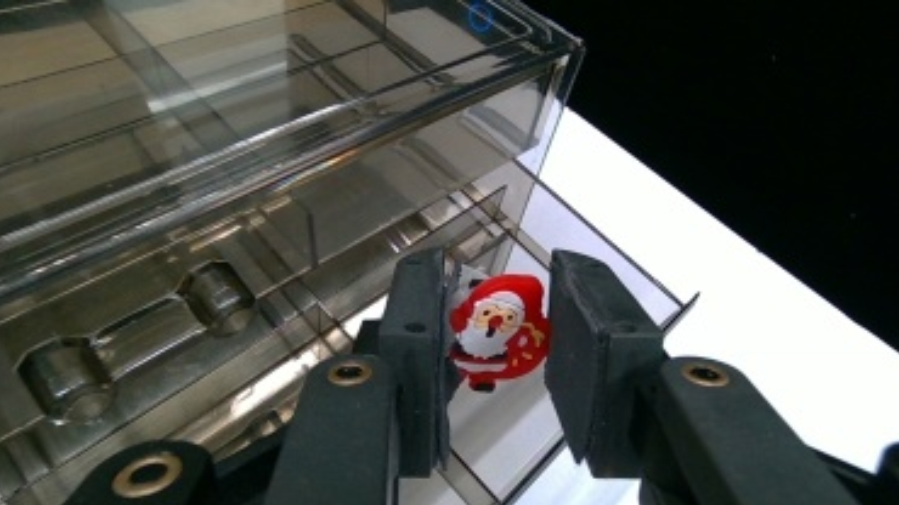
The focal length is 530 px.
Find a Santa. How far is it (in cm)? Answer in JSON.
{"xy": [496, 321], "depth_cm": 10.3}
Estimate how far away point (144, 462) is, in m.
0.06
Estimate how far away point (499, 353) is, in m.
0.10
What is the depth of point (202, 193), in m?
0.08
